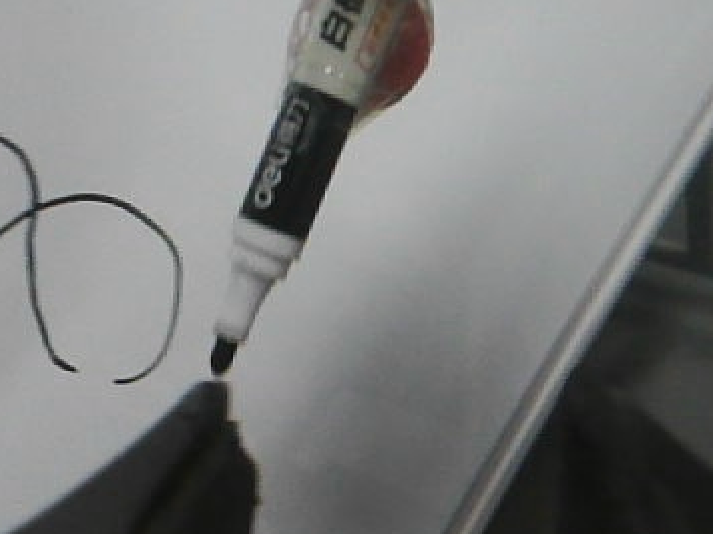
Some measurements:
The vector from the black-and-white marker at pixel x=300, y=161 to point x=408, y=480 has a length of 0.280 meters.
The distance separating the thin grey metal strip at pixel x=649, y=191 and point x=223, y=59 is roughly 0.259 meters.
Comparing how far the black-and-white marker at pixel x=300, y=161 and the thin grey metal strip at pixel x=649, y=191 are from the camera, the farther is the thin grey metal strip.
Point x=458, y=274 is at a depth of 0.461 meters.
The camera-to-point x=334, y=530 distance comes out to 0.421 meters.
